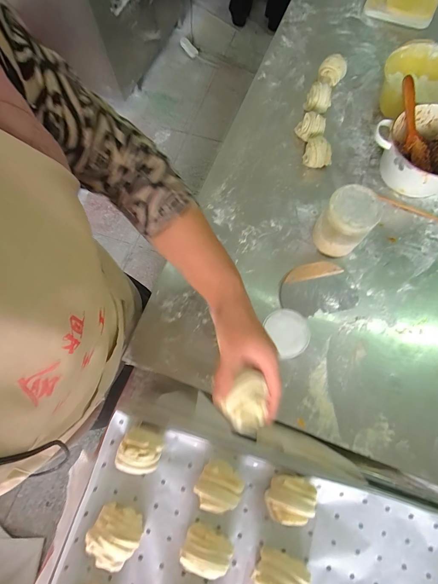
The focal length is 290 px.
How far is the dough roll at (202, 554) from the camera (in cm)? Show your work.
Endpoints: (182, 543), (230, 562)
Physical span: about 7.2 cm
Apparent span = sqrt((230 - 182)^2 + (562 - 543)^2) = 52 px
Distance = focal length * physical span / apparent span = 290 * 7.2 / 52 = 40.2 cm
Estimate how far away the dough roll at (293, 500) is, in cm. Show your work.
Endpoints: (290, 475), (290, 526)
Physical span: about 7.5 cm
Apparent span = 526 - 475 = 51 px
Distance = focal length * physical span / apparent span = 290 * 7.5 / 51 = 42.6 cm
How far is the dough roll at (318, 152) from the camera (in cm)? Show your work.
Endpoints: (317, 135), (317, 169)
Physical span: about 7.9 cm
Apparent span = 169 - 135 = 34 px
Distance = focal length * physical span / apparent span = 290 * 7.9 / 34 = 67.4 cm
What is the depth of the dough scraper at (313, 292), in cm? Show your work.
Endpoints: (278, 290), (357, 290)
Physical span: about 16.4 cm
Apparent span = 357 - 278 = 79 px
Distance = focal length * physical span / apparent span = 290 * 16.4 / 79 = 60.2 cm
